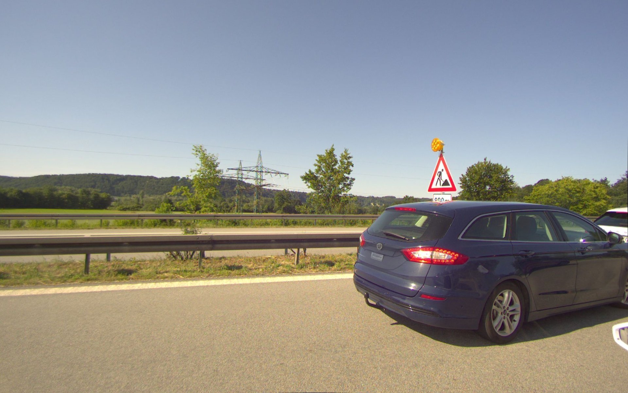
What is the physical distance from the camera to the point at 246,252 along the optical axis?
32.8 feet

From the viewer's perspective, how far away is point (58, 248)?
214 inches

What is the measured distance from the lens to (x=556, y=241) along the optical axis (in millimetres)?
3905

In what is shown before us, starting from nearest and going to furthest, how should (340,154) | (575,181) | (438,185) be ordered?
(438,185), (340,154), (575,181)

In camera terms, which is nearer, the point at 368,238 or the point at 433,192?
the point at 368,238

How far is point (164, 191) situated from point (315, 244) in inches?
718

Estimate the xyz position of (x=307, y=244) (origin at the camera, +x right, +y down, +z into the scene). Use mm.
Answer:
(-185, 902, 6696)

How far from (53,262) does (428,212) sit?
7282 mm

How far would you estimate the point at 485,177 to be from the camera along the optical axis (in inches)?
1436

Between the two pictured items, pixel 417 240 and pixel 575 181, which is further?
pixel 575 181

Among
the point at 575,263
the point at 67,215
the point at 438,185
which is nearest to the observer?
the point at 575,263

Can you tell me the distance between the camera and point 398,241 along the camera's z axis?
11.5 ft

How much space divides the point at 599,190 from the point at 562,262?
43.4 metres

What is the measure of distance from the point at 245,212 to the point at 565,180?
38843mm

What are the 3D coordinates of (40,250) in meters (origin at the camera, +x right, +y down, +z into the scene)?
(-4.61, 0.82, 5.39)

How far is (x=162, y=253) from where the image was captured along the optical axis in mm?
7368

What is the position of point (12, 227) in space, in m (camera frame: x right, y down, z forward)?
(-14.98, 1.35, 15.86)

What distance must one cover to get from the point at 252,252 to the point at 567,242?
8054mm

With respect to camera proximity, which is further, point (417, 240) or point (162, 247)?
point (162, 247)

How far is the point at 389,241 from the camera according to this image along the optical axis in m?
3.59

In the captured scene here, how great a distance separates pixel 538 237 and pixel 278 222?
748 inches

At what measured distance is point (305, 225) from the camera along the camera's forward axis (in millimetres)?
19693

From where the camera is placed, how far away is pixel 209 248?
20.1 feet
